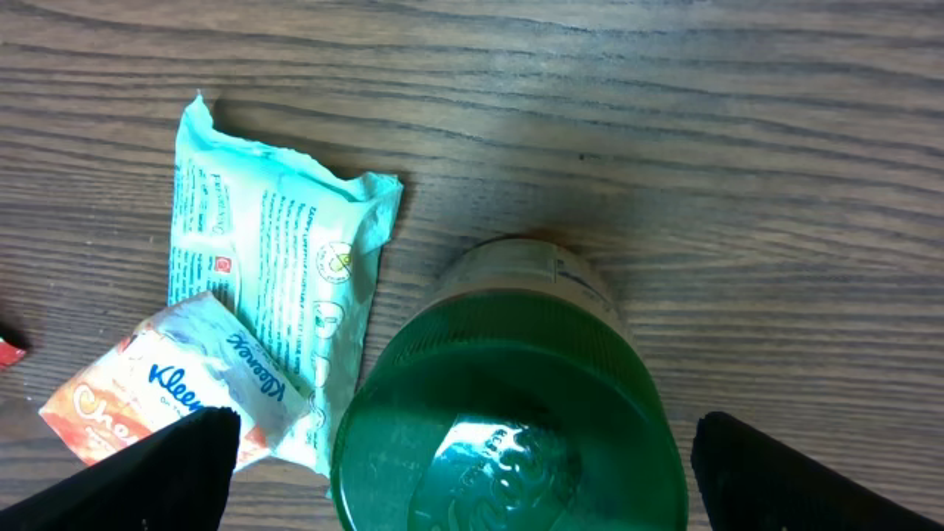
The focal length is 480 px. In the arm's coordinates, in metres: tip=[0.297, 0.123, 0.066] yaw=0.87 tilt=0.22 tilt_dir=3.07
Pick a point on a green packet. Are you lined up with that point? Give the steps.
Green packet: at (280, 227)
Spot straight below the gripper: (466, 439)
Error right in the picture ≈ -0.063 m
Error up in the picture ≈ 0.032 m
Picture right, in the arm's axes = (cos(yaw), sin(yaw)) = (cos(0.87), sin(0.87)) = (0.645, 0.764)
Picture up, in the arm's axes = (-sin(yaw), cos(yaw)) = (-0.764, 0.645)
Move = error right × picture right + error up × picture up = -0.063 × (0.645, 0.764) + 0.032 × (-0.764, 0.645) = (-0.065, -0.027) m
Goal = tip + move = (0.297, 0.123) + (-0.065, -0.027) = (0.232, 0.096) m
Distance to move = √((-0.065)² + (-0.027)²) = 0.070 m
Lined up (within 0.02 m)? 0.070 ≥ 0.02, so no
